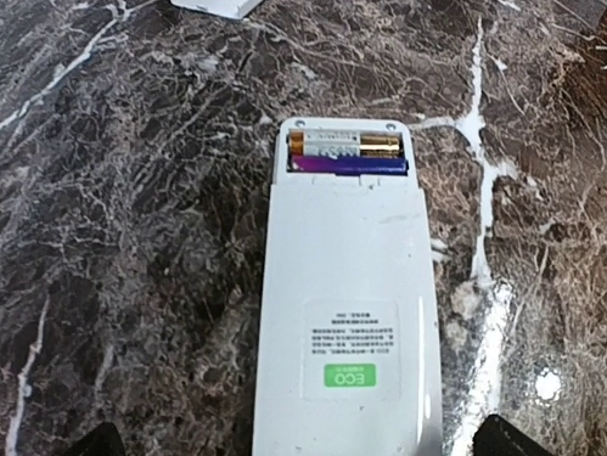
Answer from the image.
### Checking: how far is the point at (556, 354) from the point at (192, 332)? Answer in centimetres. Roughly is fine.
13 centimetres.

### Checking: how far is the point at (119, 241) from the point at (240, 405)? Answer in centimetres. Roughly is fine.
8 centimetres.

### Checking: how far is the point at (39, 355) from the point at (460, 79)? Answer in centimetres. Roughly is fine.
23 centimetres.

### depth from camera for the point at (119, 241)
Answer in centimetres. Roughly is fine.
15 centimetres.

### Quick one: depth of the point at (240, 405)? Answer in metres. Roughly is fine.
0.13 metres.

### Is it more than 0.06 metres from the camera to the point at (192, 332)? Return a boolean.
True

